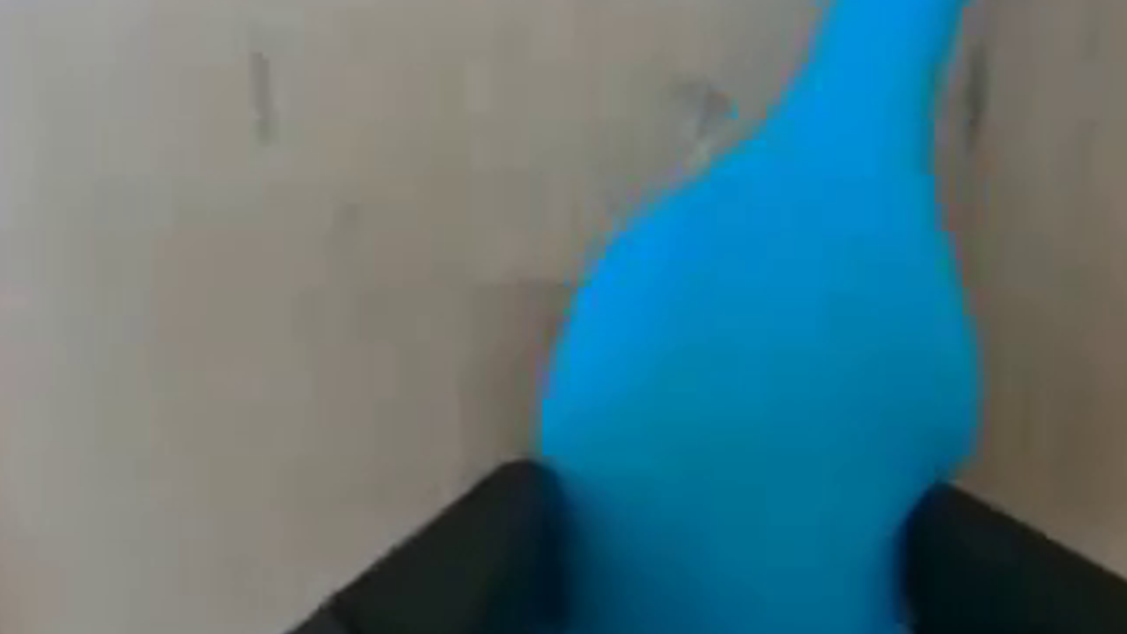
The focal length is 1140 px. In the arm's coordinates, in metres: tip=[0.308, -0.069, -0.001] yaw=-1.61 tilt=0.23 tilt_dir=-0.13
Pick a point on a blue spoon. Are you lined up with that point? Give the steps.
Blue spoon: pixel (764, 366)
Spot straight below the gripper: (712, 510)
Error right in the picture ≈ 0.002 m
Error up in the picture ≈ 0.016 m
Picture right, in the arm's axes = (cos(yaw), sin(yaw)) = (cos(-1.61), sin(-1.61)) = (-0.039, -0.999)
Picture up, in the arm's axes = (-sin(yaw), cos(yaw)) = (0.999, -0.039)
Move = error right × picture right + error up × picture up = 0.002 × (-0.039, -0.999) + 0.016 × (0.999, -0.039) = (0.016, -0.003) m
Target = tip + move = (0.308, -0.069) + (0.016, -0.003) = (0.324, -0.072) m
Distance to move = √(0.016² + (-0.003)²) = 0.016 m
Lined up (within 0.02 m)? 0.016 < 0.02, so yes
